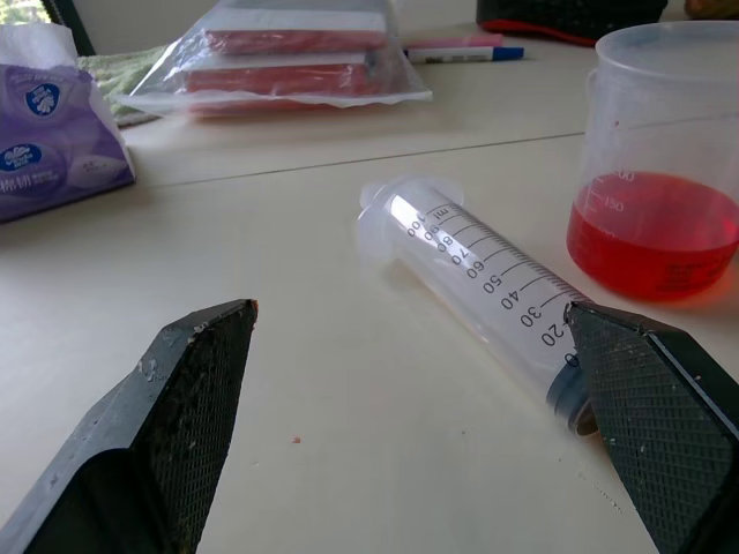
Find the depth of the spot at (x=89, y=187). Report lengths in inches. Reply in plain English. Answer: Measured from the camera, the spot at (x=89, y=187) is 12.1 in away.
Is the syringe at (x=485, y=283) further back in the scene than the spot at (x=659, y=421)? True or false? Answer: true
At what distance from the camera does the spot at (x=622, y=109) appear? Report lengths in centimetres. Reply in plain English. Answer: Along the camera's viewing axis, the spot at (x=622, y=109) is 15.9 cm out.
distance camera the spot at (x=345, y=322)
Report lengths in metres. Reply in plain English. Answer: Measured from the camera, the spot at (x=345, y=322) is 0.191 m away.
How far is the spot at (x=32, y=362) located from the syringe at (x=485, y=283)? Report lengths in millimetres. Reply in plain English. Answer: The vector from the spot at (x=32, y=362) to the syringe at (x=485, y=283) has a length of 185 mm.
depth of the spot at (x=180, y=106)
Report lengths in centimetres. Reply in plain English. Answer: From the lens, the spot at (x=180, y=106) is about 38.6 cm away.
